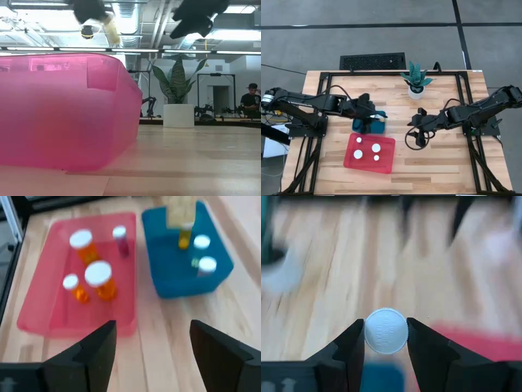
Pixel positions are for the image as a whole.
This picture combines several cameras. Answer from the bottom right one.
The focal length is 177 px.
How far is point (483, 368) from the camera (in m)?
0.042
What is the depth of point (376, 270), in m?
0.430
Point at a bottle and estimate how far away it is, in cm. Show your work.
Location: (385, 331)
Edge pixels: (385, 307), (385, 354)
Apparent span = 354 - 307 = 47 px
Physical span ≈ 2.7 cm
Depth = focal length × physical span / apparent span = 177 × 2.7 / 47 = 10.2 cm
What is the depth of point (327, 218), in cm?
54.3
